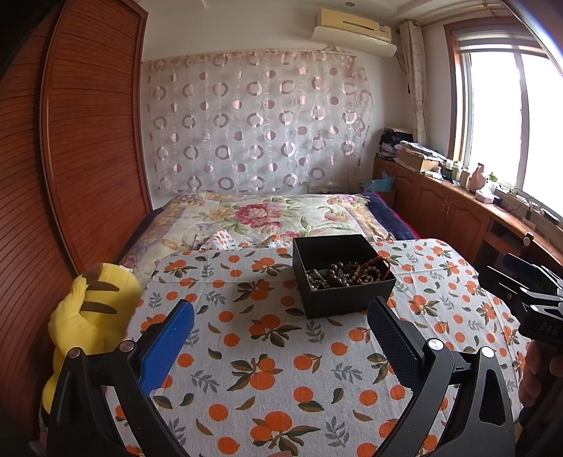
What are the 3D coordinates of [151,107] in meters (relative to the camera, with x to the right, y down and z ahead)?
(-1.273, -1.294, 1.560)

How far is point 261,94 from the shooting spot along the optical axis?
5.550 feet

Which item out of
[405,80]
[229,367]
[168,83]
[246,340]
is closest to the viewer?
[229,367]

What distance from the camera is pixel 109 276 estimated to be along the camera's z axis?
1.371 feet

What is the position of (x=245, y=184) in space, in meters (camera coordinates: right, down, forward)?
(-0.359, -0.550, 2.111)

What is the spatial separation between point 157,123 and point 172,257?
1.987m

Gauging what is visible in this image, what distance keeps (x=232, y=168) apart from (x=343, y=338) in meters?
2.022

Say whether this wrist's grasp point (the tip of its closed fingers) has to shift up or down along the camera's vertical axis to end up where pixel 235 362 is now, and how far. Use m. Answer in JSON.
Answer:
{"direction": "down", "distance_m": 0.111}

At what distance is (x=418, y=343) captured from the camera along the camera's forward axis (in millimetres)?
63

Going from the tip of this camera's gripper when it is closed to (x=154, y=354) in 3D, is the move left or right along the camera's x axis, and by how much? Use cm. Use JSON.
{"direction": "left", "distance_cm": 4.7}

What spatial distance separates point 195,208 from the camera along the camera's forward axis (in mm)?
1226

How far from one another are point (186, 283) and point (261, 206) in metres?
1.019

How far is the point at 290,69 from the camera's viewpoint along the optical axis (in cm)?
158.4

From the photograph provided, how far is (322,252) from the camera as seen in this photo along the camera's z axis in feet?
1.215

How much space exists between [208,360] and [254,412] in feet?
0.280

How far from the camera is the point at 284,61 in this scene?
5.040ft

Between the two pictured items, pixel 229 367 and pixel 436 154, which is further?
pixel 436 154

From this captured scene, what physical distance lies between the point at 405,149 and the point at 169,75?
7.603 feet

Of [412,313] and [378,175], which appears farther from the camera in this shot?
[378,175]

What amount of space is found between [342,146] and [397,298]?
6.643 feet

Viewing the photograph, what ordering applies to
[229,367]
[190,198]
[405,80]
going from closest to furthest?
[229,367], [190,198], [405,80]

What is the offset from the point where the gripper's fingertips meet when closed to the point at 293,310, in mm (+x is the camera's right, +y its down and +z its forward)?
(17, 67, 167)

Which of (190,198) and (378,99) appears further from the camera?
(378,99)

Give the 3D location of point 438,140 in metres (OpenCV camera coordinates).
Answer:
(1.517, -0.955, 1.515)

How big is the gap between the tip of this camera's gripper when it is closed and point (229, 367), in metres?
0.157

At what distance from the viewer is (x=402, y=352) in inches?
2.60

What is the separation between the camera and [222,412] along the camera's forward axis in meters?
0.167
